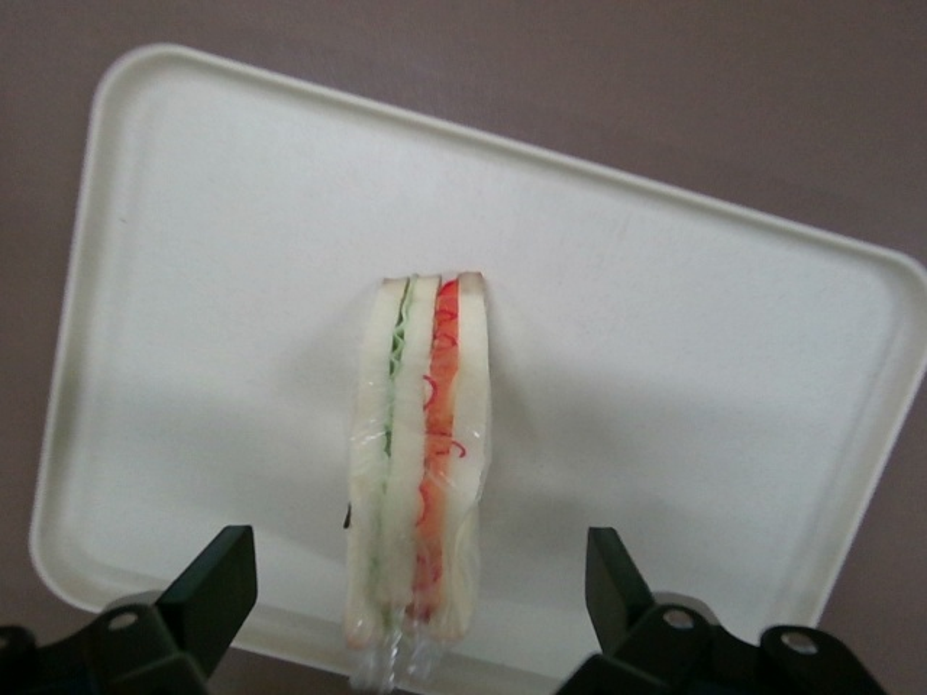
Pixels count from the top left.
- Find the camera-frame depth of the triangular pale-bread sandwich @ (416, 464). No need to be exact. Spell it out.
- twenty centimetres
